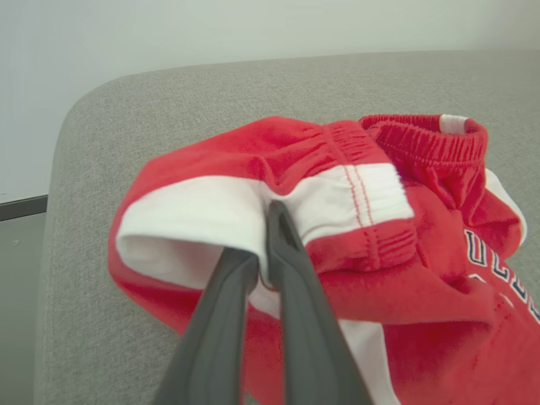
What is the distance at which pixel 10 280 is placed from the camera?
0.442 metres

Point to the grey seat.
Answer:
(142, 113)

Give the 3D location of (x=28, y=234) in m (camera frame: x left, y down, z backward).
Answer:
(0.462, 0.061, -0.494)

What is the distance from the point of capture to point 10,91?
1.143ft

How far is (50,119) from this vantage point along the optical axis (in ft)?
1.316

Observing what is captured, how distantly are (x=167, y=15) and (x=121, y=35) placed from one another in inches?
2.55

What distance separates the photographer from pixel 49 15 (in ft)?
0.982

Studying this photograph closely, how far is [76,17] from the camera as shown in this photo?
1.017ft

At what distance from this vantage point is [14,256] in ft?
1.525

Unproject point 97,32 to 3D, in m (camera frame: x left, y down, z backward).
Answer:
(0.217, -0.215, -0.330)

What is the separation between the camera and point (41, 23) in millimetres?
302

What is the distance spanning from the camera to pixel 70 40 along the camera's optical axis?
324mm
